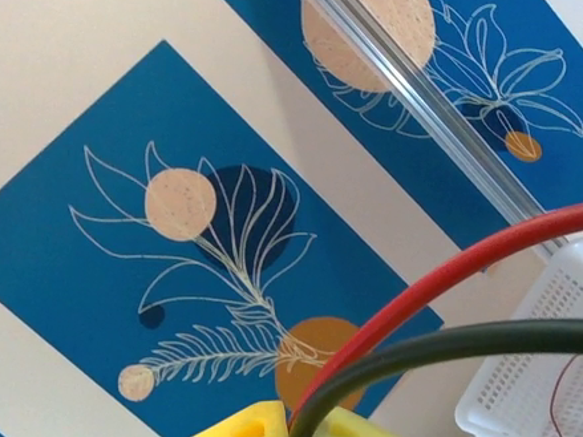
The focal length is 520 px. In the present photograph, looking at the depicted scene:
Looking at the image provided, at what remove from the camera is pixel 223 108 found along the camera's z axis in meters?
0.775

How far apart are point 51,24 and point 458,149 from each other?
0.632 meters

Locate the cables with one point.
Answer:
[493,249]

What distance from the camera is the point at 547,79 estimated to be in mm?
662

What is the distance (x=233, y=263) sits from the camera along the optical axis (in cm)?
76.0

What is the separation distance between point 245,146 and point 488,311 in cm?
48.5

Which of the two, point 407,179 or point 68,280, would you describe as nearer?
point 68,280

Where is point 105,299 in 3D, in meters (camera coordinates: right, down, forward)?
(-0.255, 0.111, 0.709)

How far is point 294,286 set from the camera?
782 mm

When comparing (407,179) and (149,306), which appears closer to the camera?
(149,306)

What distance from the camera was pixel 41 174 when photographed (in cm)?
70.0

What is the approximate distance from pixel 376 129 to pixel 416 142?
0.072 metres

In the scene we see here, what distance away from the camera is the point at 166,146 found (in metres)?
0.748

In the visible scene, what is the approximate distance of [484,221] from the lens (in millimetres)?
878

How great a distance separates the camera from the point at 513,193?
864 millimetres

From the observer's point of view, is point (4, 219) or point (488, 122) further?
point (488, 122)

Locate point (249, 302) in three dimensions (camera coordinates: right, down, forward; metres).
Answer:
(-0.062, 0.123, 0.762)

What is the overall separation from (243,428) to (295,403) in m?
0.730
